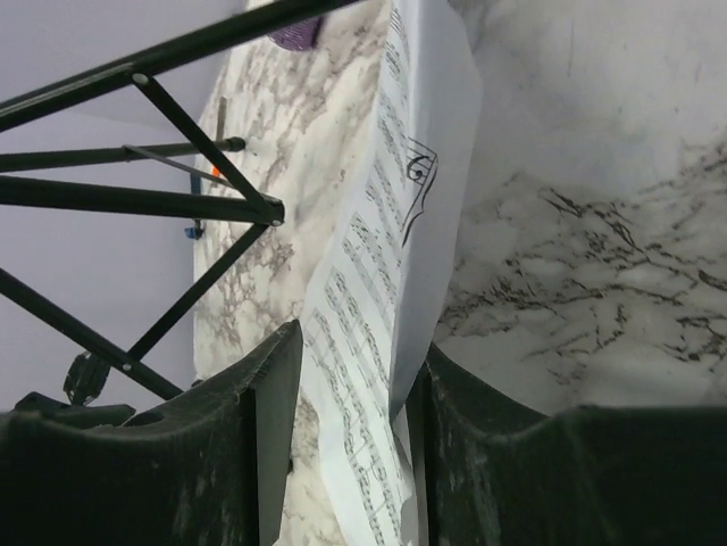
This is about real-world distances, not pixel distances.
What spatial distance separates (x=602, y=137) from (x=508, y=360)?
8.6cm

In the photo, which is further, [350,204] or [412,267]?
[350,204]

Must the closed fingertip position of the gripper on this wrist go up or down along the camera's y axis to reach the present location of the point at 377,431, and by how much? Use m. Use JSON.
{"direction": "down", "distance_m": 0.069}

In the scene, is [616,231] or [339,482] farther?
[339,482]

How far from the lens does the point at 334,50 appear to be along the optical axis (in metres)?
0.32

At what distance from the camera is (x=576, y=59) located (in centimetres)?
15.0

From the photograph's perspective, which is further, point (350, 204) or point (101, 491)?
point (350, 204)

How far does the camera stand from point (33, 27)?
617 mm

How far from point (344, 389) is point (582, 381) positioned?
174 millimetres

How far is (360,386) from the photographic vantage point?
0.28 meters

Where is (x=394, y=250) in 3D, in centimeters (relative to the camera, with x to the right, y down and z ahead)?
(1.5, -1.4, 24.4)

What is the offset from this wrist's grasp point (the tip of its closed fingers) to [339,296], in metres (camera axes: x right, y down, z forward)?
(-0.013, -0.006, 0.154)

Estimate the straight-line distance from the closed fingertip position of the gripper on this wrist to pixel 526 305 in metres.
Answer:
0.07

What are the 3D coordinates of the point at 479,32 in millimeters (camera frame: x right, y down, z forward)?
(49, -106, 192)

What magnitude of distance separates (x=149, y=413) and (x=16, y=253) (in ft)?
2.94

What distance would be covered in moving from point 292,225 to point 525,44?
0.850 feet

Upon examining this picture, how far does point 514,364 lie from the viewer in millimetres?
171

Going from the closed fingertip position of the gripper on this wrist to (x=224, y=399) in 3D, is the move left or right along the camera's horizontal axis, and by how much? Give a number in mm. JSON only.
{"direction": "left", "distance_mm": 21}

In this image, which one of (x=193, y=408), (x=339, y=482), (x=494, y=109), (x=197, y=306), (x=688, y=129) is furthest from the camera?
(x=197, y=306)

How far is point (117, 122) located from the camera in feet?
2.85

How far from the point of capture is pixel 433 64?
13.2 centimetres

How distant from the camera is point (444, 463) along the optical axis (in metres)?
0.07

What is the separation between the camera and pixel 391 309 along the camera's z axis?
246 millimetres

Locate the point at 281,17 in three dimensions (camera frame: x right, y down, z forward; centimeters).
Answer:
(-4.2, -12.6, 21.5)

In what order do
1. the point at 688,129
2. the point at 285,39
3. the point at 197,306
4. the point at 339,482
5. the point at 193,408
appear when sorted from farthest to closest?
the point at 197,306 > the point at 285,39 > the point at 339,482 > the point at 688,129 > the point at 193,408

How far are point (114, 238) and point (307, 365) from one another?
0.67 metres

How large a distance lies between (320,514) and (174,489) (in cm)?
31.2
